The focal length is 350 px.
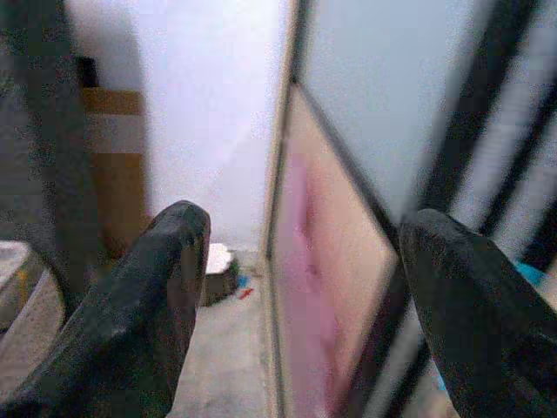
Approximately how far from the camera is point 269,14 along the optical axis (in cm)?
87.5

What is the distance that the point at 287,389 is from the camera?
2.483 ft

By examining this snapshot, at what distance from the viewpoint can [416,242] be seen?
9.1 centimetres

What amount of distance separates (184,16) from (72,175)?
46.3 centimetres

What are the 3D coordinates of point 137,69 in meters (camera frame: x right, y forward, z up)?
(-0.365, 0.904, 0.349)

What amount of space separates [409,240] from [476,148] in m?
0.145

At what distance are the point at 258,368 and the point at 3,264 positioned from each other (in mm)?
620

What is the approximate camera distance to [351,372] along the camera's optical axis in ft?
1.160

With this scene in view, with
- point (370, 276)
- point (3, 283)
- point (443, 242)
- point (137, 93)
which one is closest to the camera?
point (443, 242)

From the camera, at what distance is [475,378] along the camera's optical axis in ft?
0.221

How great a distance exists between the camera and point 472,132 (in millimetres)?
208

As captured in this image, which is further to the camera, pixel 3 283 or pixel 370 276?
pixel 3 283

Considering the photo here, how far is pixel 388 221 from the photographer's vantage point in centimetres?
30.0

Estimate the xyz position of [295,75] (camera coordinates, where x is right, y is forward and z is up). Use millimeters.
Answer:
(43, 903, 332)

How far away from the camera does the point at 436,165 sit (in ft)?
0.766

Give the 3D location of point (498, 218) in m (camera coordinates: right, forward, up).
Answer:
(0.132, 0.211, -0.008)

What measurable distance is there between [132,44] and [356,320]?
860mm

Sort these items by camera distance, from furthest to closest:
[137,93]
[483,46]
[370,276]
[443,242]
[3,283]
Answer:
[137,93]
[3,283]
[370,276]
[483,46]
[443,242]

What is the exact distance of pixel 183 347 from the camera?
0.074 m

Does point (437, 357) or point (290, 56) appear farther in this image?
point (290, 56)

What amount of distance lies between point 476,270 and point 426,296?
0.072ft

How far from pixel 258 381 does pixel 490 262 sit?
931mm

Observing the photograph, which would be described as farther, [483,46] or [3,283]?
[3,283]
